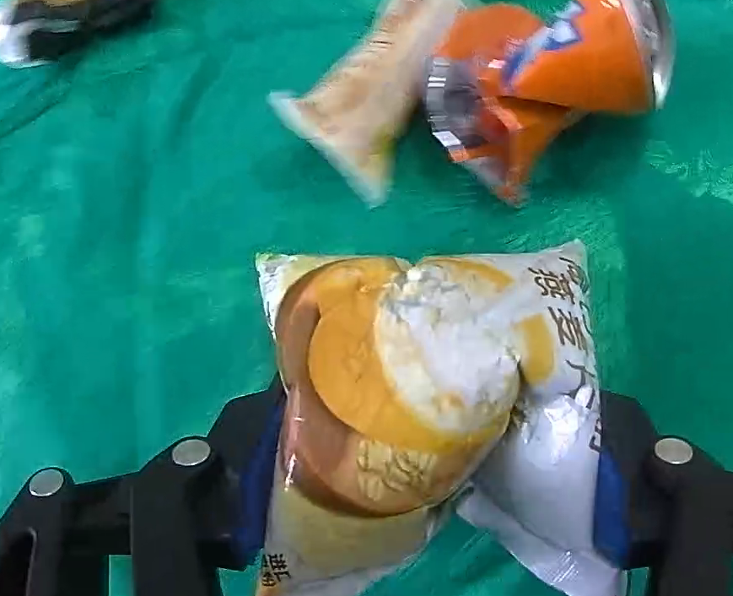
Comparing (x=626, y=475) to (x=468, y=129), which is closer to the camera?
(x=626, y=475)

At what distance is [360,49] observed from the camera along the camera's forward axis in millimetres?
147

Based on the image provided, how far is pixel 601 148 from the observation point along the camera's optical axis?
0.513 ft

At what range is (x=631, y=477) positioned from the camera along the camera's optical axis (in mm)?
72

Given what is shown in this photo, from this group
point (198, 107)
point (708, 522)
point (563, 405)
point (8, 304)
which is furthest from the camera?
point (198, 107)

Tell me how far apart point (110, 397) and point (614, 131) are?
0.605 ft

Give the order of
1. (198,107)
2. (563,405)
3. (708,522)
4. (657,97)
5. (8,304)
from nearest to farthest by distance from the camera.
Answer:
(708,522), (563,405), (657,97), (8,304), (198,107)

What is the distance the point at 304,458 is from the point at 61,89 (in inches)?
7.55

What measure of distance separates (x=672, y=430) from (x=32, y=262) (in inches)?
8.17

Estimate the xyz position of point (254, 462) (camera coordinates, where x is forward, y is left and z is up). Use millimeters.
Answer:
(82, 19, -27)

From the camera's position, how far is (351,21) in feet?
0.602

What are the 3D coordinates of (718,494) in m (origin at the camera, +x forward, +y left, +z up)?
(0.061, -0.051, -0.032)

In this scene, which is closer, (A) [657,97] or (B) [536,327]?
(B) [536,327]

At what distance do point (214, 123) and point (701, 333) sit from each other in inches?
6.83

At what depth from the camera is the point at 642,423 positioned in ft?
0.271

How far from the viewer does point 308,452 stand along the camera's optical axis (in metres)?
0.081

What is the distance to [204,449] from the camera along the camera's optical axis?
0.266 feet

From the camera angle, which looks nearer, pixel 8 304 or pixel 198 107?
pixel 8 304

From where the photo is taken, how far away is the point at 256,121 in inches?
6.60

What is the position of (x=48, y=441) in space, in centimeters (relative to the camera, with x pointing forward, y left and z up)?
(13.1, 9.7, -4.6)

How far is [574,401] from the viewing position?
0.083m

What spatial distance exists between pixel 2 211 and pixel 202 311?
0.101m

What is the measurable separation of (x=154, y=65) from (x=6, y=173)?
0.251 ft
